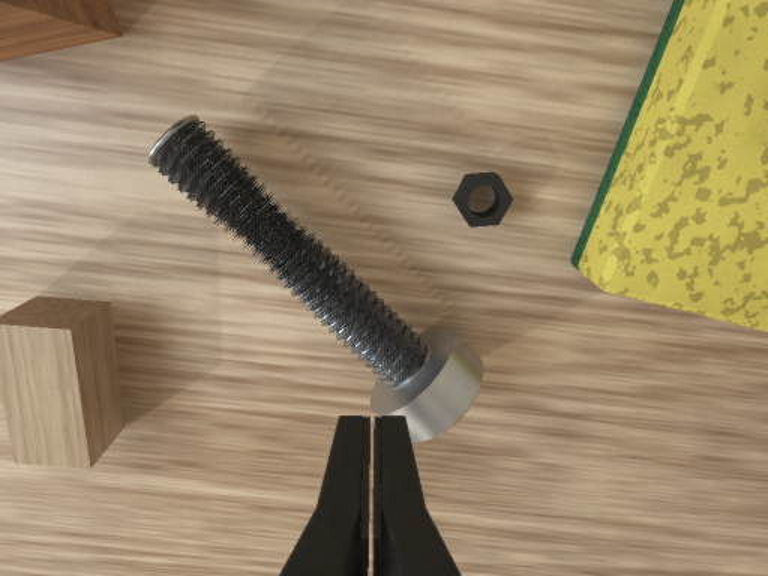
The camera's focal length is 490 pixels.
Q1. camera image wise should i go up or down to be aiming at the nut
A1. Up

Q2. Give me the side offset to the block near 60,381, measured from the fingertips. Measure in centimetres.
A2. Left 10.2 centimetres

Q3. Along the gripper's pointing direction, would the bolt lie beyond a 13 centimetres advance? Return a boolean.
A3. False

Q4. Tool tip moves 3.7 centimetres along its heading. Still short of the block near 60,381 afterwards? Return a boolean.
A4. True

